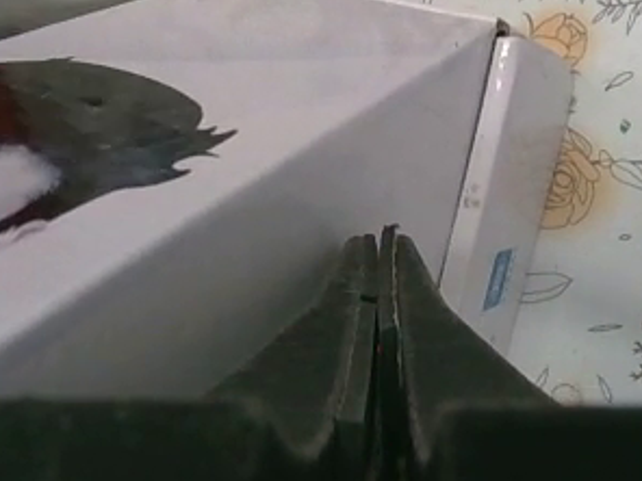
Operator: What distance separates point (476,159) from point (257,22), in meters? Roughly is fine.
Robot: roughly 0.06 m
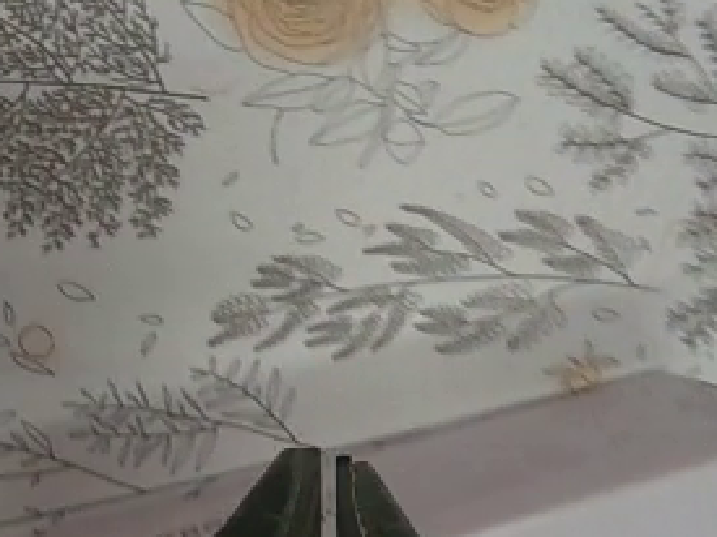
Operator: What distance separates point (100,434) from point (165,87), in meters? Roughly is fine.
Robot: roughly 0.08 m
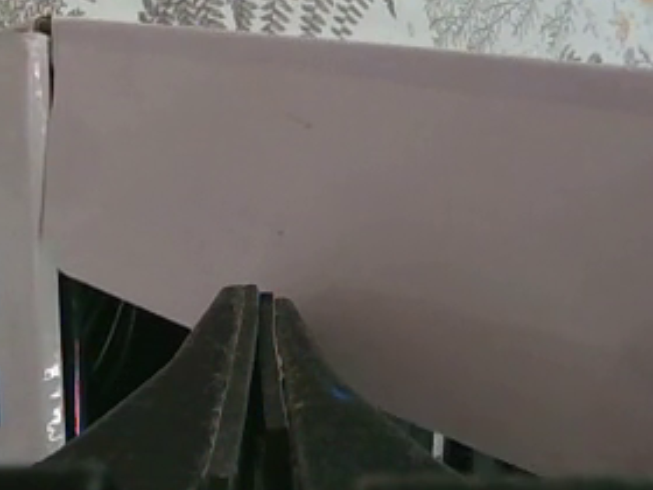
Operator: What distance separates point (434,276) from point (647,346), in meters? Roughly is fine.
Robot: roughly 0.03 m
